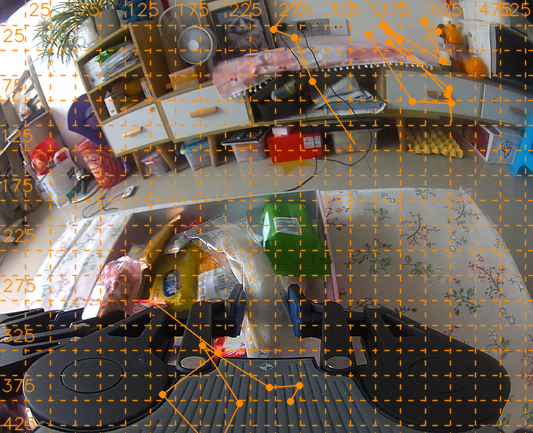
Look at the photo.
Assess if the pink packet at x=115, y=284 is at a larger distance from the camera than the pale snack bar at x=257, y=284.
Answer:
Yes
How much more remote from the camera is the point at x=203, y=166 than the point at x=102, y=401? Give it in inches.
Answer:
Roughly 44.3 inches
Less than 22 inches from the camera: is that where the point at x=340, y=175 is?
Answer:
No
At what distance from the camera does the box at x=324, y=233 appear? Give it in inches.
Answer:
Roughly 8.9 inches
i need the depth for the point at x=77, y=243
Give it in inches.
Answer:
Roughly 14.7 inches
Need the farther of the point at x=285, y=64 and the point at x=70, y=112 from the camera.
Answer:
The point at x=70, y=112
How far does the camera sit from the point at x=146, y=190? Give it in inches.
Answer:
Roughly 44.9 inches
